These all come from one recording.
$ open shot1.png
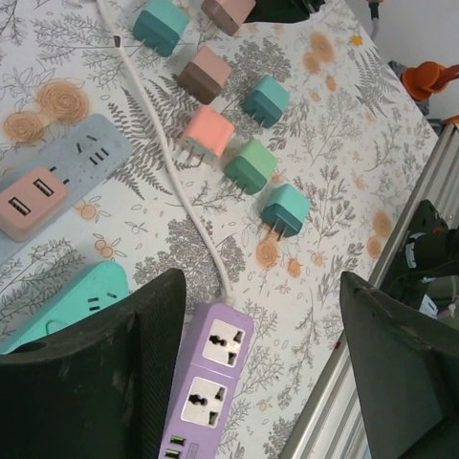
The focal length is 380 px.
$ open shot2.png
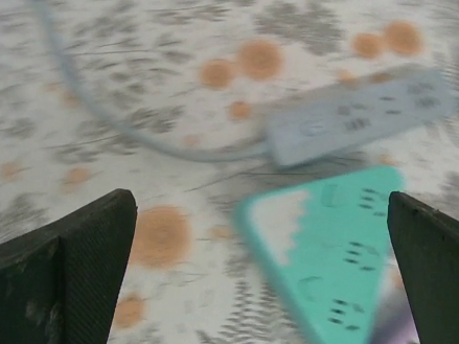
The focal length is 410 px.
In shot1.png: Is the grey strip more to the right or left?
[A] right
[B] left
[B] left
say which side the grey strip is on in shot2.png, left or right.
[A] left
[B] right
[B] right
